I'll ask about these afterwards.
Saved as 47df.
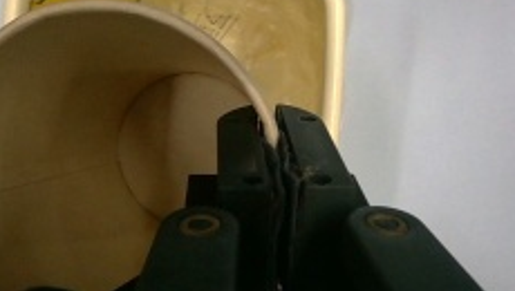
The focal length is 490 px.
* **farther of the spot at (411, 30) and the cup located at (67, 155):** The spot at (411, 30).
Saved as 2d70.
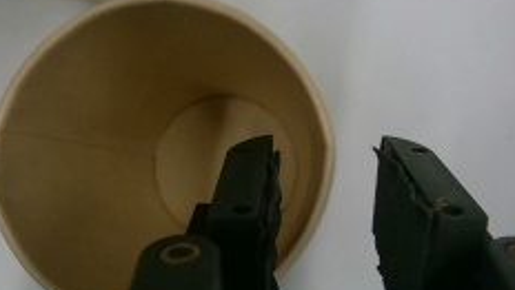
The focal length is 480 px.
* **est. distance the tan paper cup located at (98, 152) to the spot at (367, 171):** 9.4 cm.
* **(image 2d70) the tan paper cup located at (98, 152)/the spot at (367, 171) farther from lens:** The spot at (367, 171).
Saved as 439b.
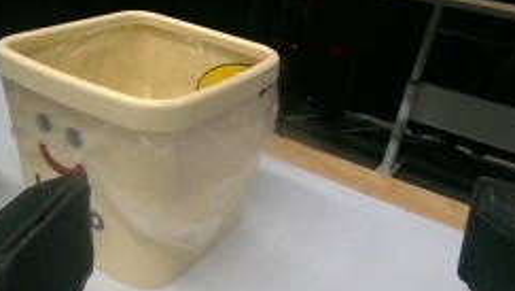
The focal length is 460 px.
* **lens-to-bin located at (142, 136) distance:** 25.6 cm.
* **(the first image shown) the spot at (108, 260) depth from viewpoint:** 14.8 cm.
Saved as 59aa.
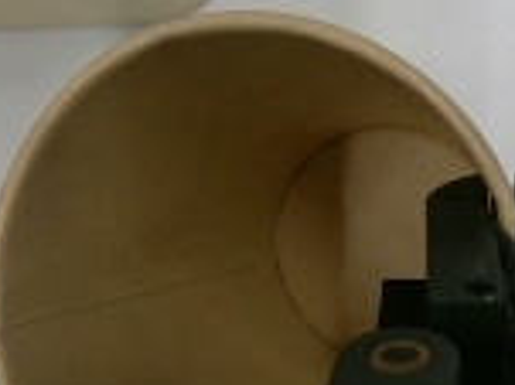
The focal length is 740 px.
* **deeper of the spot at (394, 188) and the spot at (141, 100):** The spot at (394, 188).
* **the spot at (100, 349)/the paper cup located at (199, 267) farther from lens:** The paper cup located at (199, 267).
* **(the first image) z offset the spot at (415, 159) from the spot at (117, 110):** 19.1 cm.
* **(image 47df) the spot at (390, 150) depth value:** 36.0 cm.
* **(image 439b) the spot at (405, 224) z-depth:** 44.9 cm.
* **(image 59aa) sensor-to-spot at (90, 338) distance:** 12.2 cm.
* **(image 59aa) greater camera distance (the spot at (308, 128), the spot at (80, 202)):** The spot at (308, 128).
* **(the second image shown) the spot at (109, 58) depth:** 12.7 cm.
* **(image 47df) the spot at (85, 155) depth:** 16.0 cm.
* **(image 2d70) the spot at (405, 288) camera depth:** 8.2 cm.
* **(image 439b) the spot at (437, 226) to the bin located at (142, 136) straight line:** 31.9 cm.
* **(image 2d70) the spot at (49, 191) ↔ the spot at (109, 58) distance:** 3.7 cm.
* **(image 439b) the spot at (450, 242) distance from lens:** 43.0 cm.
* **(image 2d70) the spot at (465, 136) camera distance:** 17.4 cm.
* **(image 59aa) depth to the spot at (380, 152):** 17.0 cm.
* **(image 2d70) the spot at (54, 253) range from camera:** 10.2 cm.
